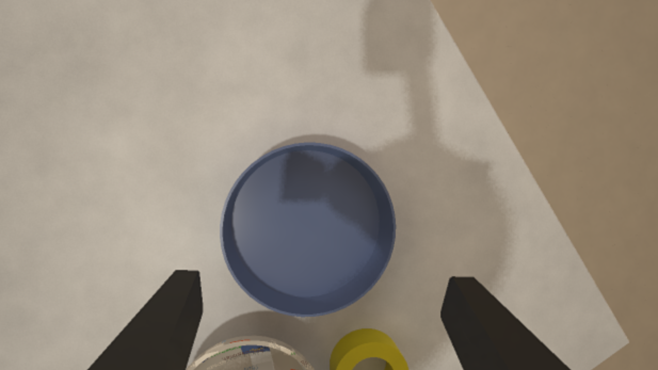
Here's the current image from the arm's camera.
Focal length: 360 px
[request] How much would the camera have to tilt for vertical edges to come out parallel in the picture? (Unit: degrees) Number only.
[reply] 79
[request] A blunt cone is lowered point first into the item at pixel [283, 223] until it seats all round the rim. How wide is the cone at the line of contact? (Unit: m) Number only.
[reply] 0.109
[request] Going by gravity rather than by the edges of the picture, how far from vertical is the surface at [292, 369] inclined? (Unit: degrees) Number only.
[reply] 55
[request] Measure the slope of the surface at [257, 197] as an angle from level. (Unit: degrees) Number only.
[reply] 0
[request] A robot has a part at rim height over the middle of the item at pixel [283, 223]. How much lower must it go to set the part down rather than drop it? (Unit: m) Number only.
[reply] 0.019
